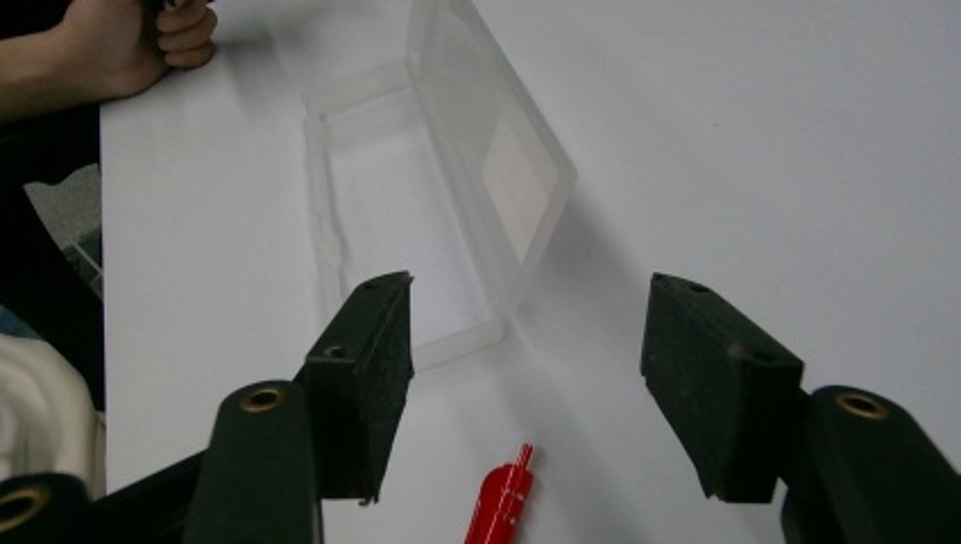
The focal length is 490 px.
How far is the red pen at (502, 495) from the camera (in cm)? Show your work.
Physical size ≈ 1.5 cm
Edge pixels: (481, 488), (524, 503)
Size in pixels = sqrt((524 - 481)^2 + (503 - 488)^2) = 46 px
Depth = focal length * physical size / size in pixels = 490 * 1.5 / 46 = 16.0 cm
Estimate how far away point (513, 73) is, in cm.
18.1
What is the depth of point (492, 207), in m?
0.21
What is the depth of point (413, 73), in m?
0.32
